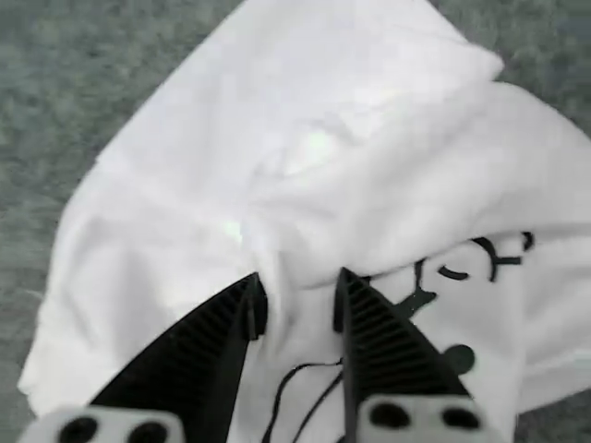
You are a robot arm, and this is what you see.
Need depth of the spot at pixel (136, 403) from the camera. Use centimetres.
It's roughly 8.0 centimetres from the lens.
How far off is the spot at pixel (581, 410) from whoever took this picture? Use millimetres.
137 millimetres, roughly.
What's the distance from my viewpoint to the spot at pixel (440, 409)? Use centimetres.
It's 7.5 centimetres away.
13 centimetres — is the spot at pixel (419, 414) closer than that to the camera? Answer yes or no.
Yes.
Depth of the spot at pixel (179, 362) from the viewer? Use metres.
It's roughly 0.092 metres from the lens.
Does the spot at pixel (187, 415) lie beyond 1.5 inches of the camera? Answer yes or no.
Yes.
